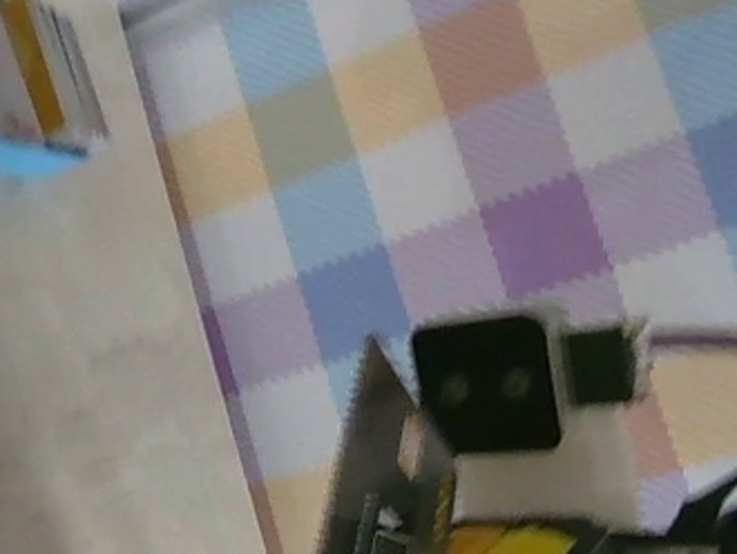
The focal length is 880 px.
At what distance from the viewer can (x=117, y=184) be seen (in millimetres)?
703

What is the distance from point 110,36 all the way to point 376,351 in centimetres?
71.2

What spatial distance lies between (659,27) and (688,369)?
0.291 meters

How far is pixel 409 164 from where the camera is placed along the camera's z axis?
0.834 meters

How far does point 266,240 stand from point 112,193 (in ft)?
0.657

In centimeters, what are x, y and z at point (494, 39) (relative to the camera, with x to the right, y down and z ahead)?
(11.1, -21.2, 83.2)

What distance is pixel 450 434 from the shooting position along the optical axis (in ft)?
0.861

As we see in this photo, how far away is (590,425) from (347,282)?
0.584 meters

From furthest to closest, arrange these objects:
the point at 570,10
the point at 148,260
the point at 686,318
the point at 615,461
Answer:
the point at 570,10, the point at 686,318, the point at 148,260, the point at 615,461

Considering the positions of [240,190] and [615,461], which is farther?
[240,190]

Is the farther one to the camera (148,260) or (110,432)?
(148,260)

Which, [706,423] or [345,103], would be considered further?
[345,103]

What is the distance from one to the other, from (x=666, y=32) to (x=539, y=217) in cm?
18.5

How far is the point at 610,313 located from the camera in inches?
30.43

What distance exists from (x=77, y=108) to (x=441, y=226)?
375mm

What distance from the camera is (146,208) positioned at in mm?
741

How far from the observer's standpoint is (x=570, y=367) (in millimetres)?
256

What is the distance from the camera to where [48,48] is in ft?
1.741

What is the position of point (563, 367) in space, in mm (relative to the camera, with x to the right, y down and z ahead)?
(55, 26, 255)

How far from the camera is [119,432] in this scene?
1.847 ft

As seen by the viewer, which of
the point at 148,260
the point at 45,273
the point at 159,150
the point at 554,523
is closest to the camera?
the point at 554,523

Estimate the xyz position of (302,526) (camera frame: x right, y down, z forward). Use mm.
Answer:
(-61, 233, 801)

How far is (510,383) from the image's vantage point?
0.256 metres
